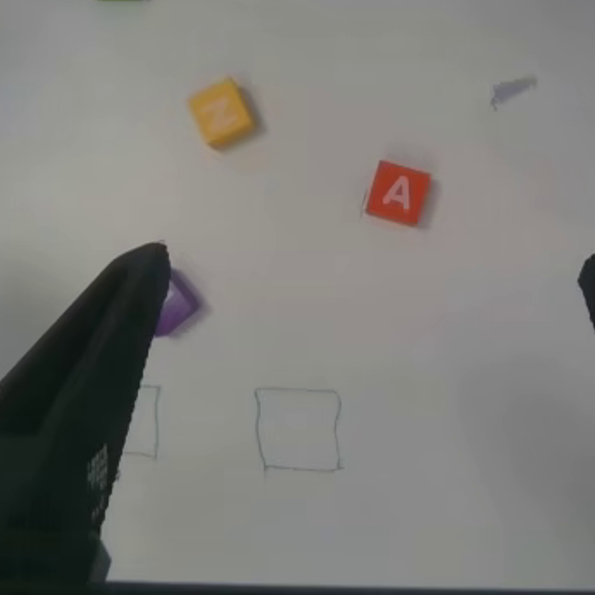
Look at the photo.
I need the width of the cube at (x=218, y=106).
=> 1.1 inches.
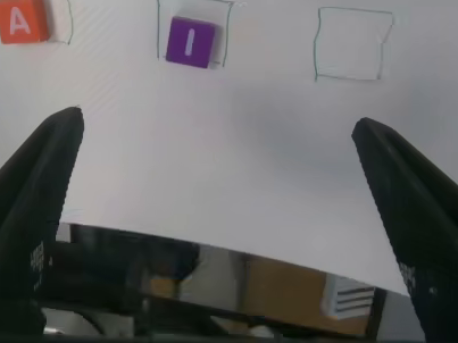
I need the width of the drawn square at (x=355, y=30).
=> 1.9 inches.
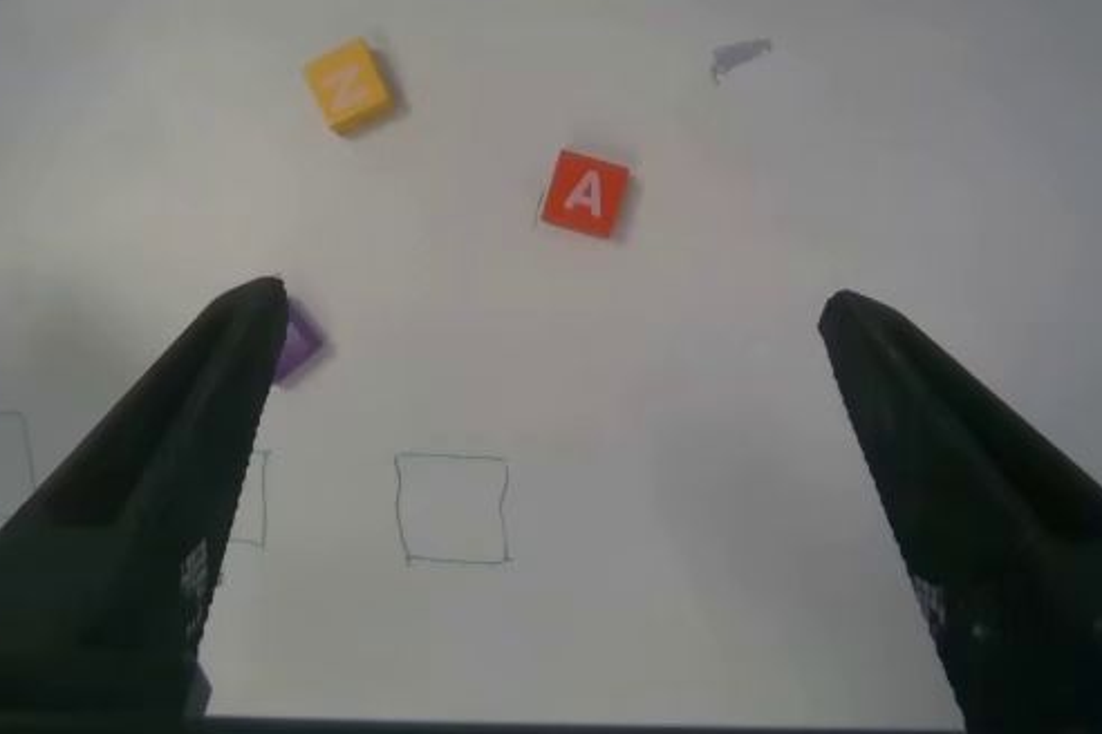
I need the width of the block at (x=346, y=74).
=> 1.2 inches.
